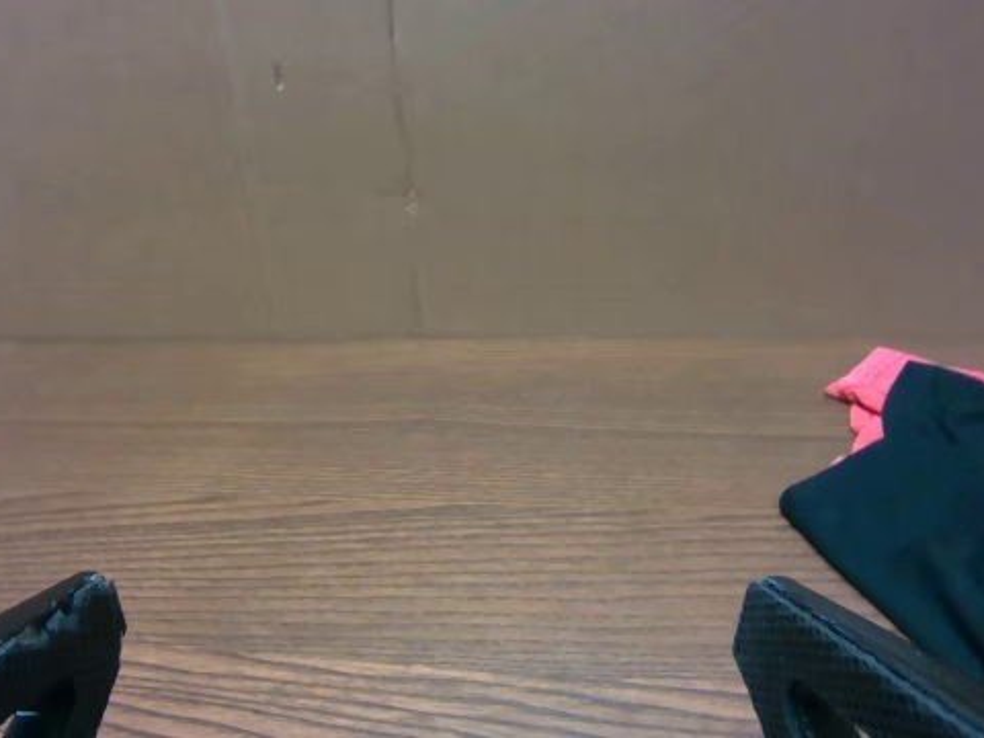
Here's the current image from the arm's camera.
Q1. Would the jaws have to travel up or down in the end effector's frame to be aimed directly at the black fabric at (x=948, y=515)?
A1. down

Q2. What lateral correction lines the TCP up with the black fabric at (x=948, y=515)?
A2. right by 10.7 inches

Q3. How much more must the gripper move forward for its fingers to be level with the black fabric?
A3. 8.4 inches

